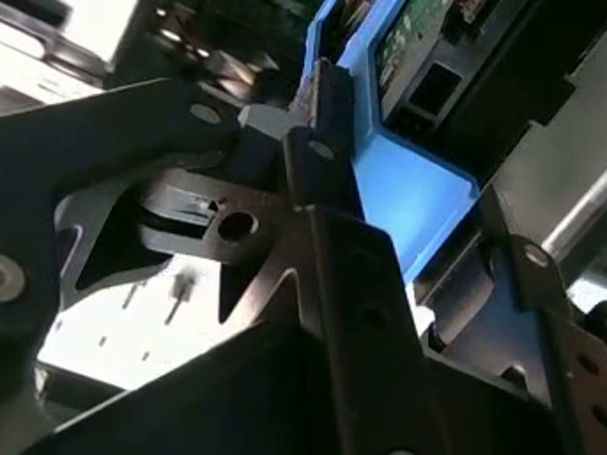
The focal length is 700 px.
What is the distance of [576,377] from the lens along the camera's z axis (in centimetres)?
8.9

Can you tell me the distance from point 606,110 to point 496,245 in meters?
0.291

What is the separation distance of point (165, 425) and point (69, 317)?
0.581 m

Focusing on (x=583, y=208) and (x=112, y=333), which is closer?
(x=583, y=208)

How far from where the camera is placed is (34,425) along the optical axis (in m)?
0.070

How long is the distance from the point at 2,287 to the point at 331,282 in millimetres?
35

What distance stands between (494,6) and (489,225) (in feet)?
0.130

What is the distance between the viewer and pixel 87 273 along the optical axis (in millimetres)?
97

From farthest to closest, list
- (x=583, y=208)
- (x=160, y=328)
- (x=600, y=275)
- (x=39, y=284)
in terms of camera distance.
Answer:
(x=160, y=328)
(x=600, y=275)
(x=583, y=208)
(x=39, y=284)

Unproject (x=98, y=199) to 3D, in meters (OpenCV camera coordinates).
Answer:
(-0.026, -0.004, 0.092)

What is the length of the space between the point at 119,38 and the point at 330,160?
224 mm

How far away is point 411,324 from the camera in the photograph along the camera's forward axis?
0.278 ft

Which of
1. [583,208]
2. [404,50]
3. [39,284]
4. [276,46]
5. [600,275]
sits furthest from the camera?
[600,275]

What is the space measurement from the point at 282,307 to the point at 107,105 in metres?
0.038

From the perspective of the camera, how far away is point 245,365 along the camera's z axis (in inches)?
3.04

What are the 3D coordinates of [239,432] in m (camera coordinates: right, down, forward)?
(-0.006, 0.020, 0.070)

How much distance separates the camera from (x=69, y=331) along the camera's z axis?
623mm

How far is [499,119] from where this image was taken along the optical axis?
4.89 inches

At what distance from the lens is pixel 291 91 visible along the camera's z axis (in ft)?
1.229

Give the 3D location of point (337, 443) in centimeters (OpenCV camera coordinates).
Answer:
(0.3, 2.0, 6.7)

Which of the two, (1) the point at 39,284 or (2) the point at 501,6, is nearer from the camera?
(1) the point at 39,284

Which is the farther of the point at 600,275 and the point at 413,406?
the point at 600,275

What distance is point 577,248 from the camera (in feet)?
1.154
